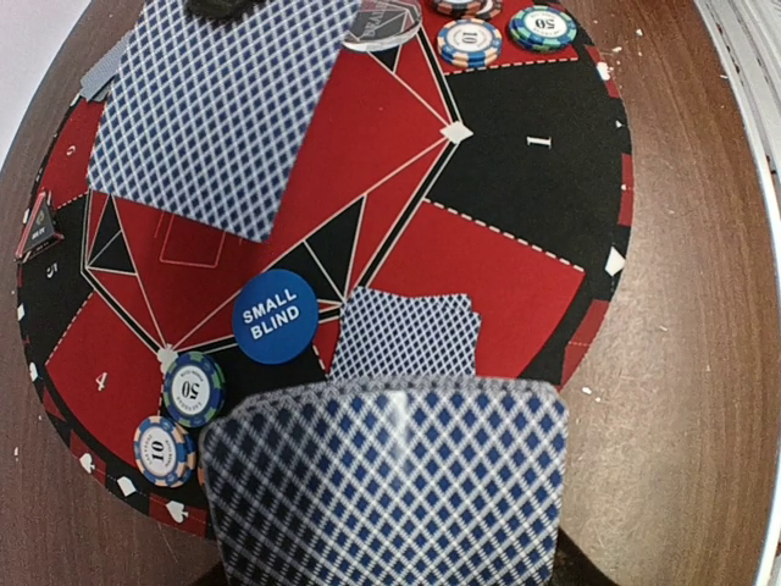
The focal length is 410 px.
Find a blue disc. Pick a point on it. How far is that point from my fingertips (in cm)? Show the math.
Where the fingertips would meet: at (406, 518), depth ≈ 9.3 cm
Blue disc: at (275, 310), depth ≈ 19.9 cm
Ahead = object depth - fingertip depth = 19.9 - 9.3 = 10.6 cm
Right of the fingertips ≈ -6.4 cm
Down from the fingertips ≈ -5.0 cm
Total distance = √(ahead² + right² + down²) = √(10.6² + (-6.4)² + (-5.0)²) = 13.4 cm
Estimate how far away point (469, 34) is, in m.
0.217
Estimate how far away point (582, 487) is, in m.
0.167
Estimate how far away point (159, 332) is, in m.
0.213
